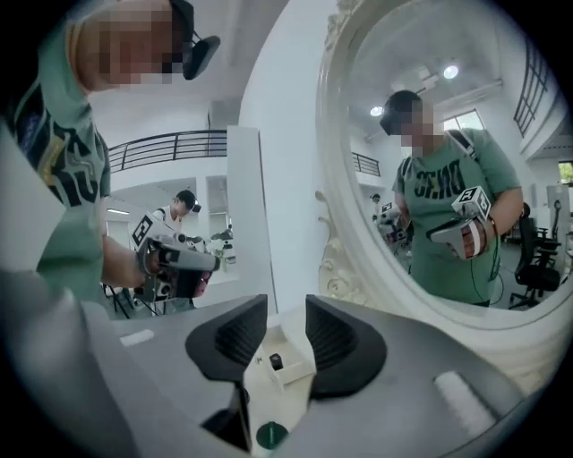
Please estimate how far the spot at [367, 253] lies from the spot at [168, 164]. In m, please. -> approx 3.51 m
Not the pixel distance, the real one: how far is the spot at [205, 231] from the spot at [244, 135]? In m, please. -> That's roughly 2.10 m.
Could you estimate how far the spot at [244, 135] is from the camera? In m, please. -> Around 0.87 m.
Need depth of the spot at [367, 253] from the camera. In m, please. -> Roughly 0.21 m.
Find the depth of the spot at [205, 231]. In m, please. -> The camera is 2.38 m from the spot at [205, 231].
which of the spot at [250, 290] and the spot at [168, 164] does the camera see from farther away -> Looks like the spot at [168, 164].
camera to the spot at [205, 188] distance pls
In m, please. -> Looks like 2.41 m.
